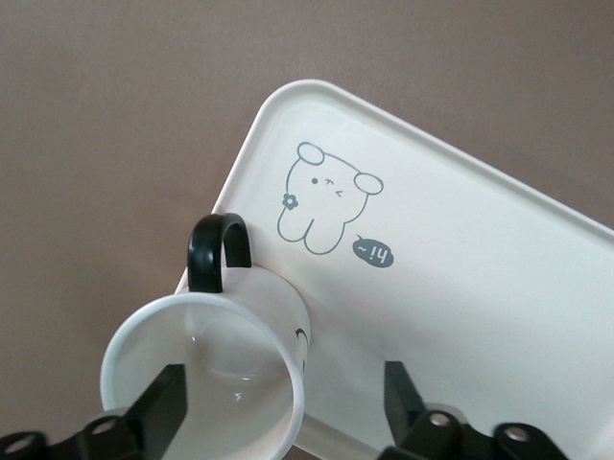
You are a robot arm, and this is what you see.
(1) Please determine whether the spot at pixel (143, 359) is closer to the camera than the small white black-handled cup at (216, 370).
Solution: Yes.
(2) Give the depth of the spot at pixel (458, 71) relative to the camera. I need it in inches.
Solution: Its depth is about 8.8 in.
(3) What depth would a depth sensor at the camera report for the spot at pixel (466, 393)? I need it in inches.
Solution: It's 9.8 in away.
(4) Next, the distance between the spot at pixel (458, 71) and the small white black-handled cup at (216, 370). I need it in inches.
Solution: roughly 9.6 in
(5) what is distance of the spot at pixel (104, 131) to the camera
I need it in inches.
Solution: About 9.6 in from the camera.
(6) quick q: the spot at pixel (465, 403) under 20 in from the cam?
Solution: Yes.
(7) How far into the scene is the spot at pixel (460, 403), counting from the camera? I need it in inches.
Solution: Approximately 9.9 in.
